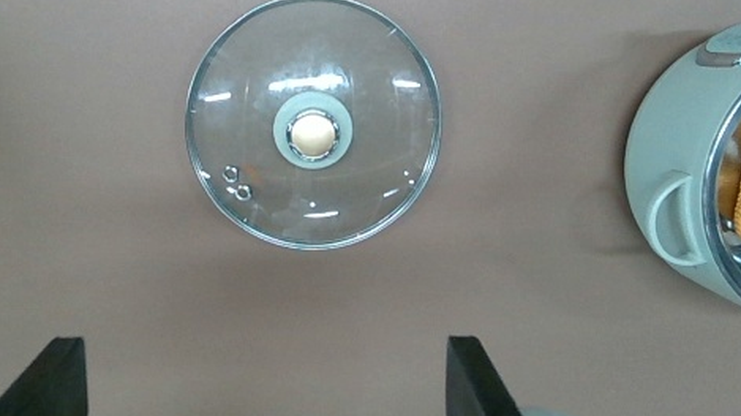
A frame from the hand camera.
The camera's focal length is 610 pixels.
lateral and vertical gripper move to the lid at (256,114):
3.7 cm to the left, 3.0 cm up.
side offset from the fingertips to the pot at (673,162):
30.4 cm to the right.
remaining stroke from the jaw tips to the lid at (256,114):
41.2 cm.
